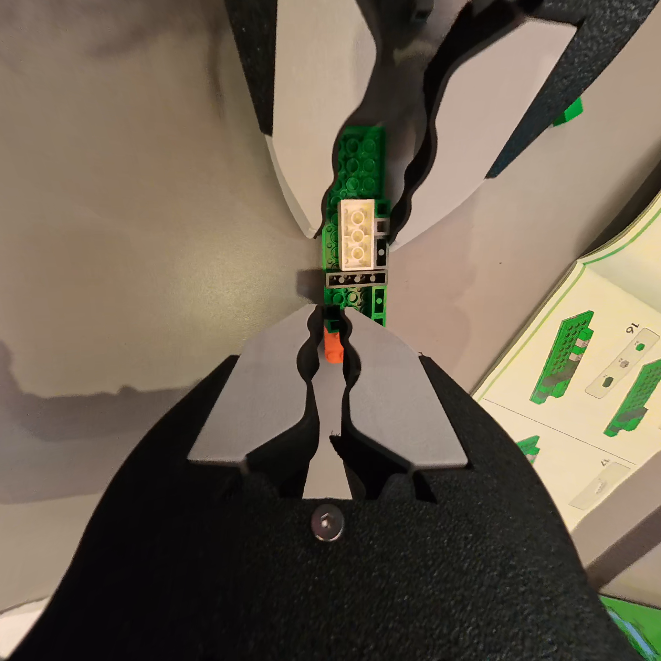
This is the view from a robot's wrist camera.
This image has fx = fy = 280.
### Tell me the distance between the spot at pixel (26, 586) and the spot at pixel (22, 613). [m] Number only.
0.024

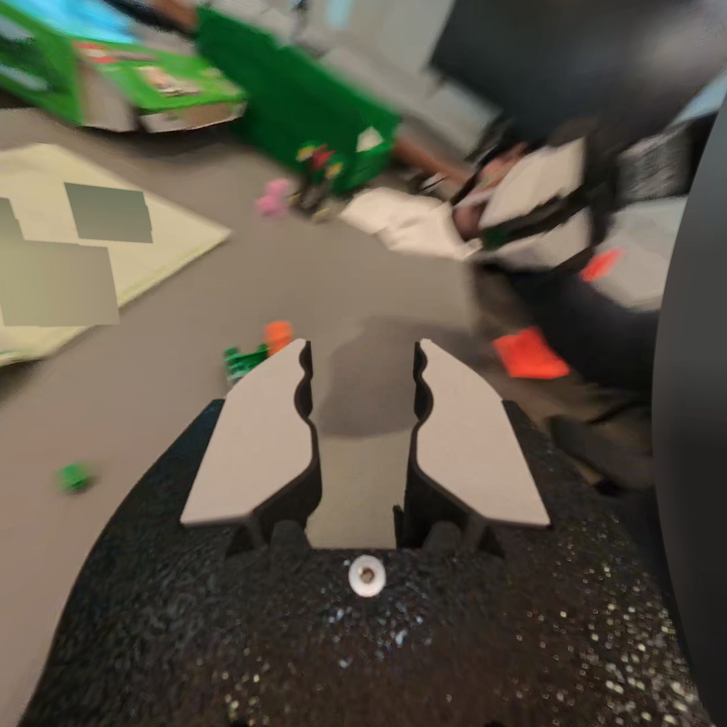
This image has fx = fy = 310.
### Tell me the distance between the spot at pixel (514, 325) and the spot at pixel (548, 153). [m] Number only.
1.867

